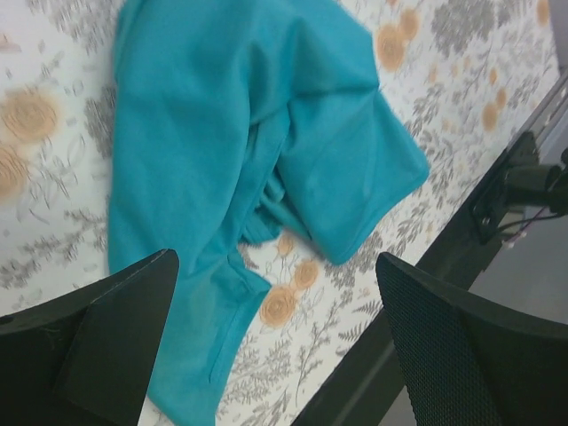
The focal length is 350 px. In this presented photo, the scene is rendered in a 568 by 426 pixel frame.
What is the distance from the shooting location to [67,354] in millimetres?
74

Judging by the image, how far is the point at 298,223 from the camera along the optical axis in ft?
0.947

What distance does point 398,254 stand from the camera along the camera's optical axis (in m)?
0.411

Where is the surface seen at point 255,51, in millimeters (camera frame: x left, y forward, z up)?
(12, 196, 93)

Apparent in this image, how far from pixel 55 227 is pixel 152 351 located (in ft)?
0.476

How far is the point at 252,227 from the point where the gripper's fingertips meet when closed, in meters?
0.126

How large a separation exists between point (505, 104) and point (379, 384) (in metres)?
0.435

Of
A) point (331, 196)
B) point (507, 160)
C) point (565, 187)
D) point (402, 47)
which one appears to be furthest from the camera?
point (507, 160)

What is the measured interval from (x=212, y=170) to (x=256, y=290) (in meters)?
0.109

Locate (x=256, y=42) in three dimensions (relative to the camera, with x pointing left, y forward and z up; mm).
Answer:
(12, 192, 97)

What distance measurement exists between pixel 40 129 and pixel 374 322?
14.41 inches

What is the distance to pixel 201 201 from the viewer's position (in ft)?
0.747

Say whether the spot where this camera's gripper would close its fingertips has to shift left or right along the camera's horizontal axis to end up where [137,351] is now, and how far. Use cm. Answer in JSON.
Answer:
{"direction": "left", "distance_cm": 4.3}

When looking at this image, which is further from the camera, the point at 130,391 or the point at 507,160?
the point at 507,160

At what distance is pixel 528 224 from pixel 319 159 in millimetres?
523

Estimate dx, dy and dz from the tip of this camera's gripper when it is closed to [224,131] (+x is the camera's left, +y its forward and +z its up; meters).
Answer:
(0.031, 0.065, 0.070)

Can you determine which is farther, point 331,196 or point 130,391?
point 331,196

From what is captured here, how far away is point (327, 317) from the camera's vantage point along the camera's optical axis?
1.185 ft

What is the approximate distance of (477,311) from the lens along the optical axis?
0.269ft

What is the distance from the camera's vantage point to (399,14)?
0.367m

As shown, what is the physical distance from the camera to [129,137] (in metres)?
0.213

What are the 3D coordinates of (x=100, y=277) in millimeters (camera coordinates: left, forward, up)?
(122, 240, -42)

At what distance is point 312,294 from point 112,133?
22.8 centimetres

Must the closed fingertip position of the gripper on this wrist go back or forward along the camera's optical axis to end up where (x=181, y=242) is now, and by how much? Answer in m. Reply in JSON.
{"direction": "forward", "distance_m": 0.080}

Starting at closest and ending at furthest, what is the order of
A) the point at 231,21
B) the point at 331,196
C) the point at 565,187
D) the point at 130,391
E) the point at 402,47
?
the point at 130,391 < the point at 231,21 < the point at 331,196 < the point at 402,47 < the point at 565,187

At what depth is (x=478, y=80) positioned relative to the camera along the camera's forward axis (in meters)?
0.462

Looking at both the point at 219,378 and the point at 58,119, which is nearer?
the point at 58,119
